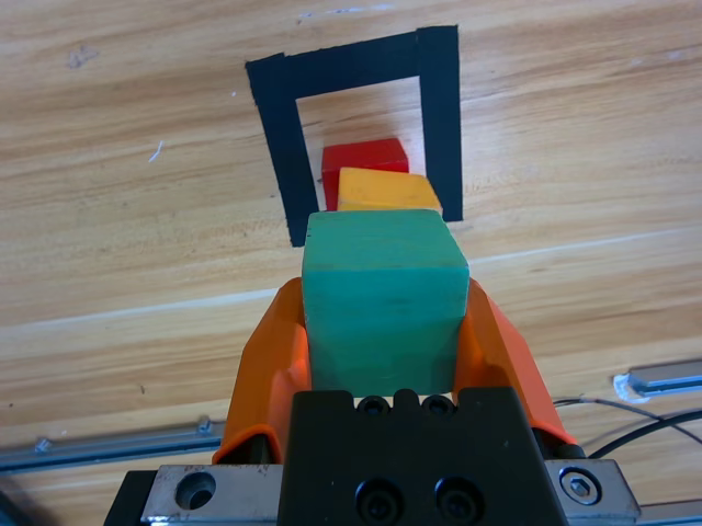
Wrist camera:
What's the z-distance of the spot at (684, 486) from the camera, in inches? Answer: I'd say 15.7 in.
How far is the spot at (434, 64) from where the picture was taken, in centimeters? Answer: About 20.9 cm from the camera.
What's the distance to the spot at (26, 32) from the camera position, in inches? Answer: About 7.8 in.
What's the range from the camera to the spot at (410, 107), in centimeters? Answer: I'd estimate 21.9 cm.
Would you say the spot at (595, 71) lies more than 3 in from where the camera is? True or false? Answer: True.
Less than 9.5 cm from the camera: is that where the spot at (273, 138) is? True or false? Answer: False.
